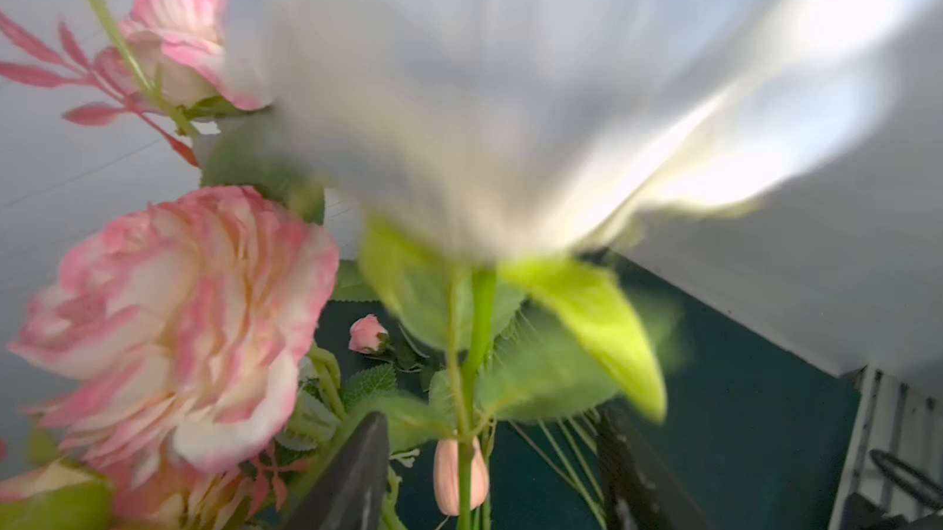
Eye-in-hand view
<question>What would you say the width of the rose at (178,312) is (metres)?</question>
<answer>0.069 meters</answer>
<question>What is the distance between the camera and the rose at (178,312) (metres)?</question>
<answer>0.096 meters</answer>
